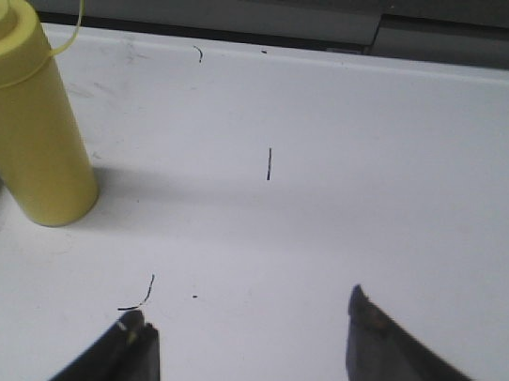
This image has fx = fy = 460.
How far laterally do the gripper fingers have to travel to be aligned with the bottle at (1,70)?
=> Left by 0.132 m
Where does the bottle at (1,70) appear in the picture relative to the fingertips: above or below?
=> Above
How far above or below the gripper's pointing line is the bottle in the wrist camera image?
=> Up by 0.055 m
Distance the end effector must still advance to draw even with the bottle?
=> 0.160 m
